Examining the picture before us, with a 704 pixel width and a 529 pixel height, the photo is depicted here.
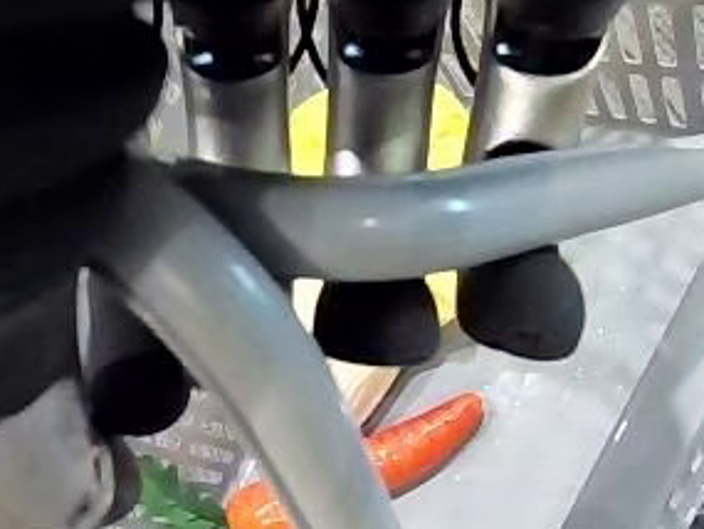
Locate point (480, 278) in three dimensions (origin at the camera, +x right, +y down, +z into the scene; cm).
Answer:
(2.0, 0.2, 12.4)

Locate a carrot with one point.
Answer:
[428, 441]

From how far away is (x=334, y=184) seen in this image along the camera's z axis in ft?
0.269

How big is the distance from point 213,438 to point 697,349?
0.803 ft

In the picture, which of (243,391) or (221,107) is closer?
(243,391)

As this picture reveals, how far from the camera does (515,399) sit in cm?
38.6

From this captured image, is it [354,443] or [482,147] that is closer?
[354,443]

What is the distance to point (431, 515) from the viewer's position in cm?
37.0

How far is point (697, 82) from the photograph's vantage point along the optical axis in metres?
0.330

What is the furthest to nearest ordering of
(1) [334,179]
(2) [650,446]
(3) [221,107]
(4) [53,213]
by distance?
(2) [650,446] > (3) [221,107] > (1) [334,179] > (4) [53,213]

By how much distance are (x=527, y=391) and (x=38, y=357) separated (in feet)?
1.126

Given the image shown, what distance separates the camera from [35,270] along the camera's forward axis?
0.194 ft

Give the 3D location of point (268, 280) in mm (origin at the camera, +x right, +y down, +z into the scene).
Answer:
(-8, 2, 76)

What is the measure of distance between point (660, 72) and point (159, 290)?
0.318m

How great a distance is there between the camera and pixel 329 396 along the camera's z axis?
82 millimetres

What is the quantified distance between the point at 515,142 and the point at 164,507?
0.290 m

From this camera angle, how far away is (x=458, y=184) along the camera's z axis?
88 mm

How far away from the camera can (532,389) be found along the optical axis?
38.4 cm
